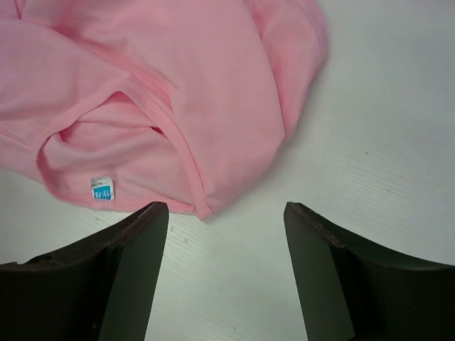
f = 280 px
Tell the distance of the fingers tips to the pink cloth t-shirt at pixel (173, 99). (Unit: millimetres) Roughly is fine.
133 mm
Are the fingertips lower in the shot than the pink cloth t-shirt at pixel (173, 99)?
yes
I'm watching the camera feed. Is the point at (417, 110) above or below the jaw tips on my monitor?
above
